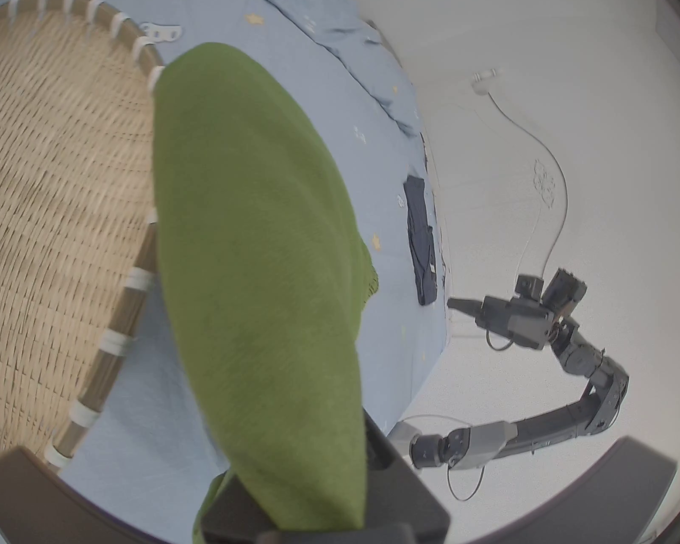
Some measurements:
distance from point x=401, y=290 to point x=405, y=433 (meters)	0.35
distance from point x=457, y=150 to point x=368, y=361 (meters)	1.13
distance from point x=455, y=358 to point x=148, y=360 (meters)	1.18
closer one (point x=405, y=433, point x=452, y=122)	point x=405, y=433
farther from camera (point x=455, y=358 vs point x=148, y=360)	point x=455, y=358
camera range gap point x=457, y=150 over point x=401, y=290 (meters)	0.44
